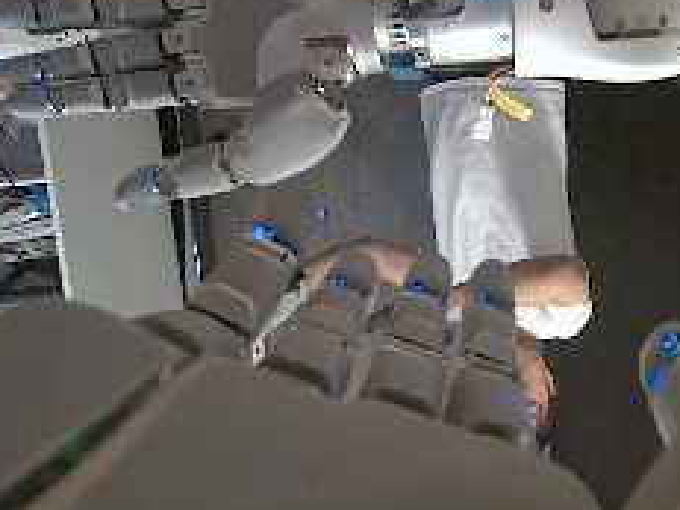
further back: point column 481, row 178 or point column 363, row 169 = Point column 363, row 169.
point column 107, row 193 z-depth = 1.85 metres.
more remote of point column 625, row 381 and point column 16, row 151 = Point column 16, row 151.
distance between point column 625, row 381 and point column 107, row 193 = 1.41 metres.
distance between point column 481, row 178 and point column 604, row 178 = 0.48 metres.
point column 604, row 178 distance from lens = 1.60 metres.
